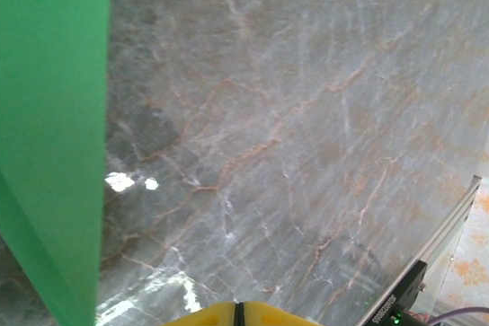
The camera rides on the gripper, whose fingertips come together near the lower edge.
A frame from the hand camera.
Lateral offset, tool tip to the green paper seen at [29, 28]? 3.8 cm left
